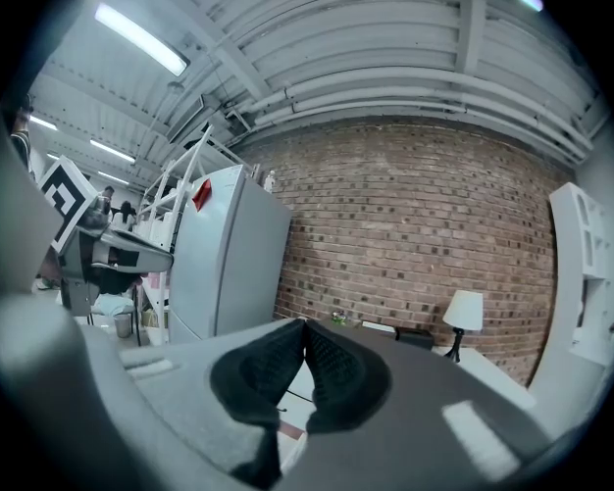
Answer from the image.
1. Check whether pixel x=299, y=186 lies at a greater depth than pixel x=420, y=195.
Yes
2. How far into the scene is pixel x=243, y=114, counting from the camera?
52.2 inches
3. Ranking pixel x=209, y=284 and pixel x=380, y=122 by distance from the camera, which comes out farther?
Pixel x=380, y=122
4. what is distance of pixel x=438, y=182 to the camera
31.4 inches
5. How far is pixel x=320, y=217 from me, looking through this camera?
43.7 inches
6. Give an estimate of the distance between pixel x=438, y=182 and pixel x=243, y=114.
81.1 inches
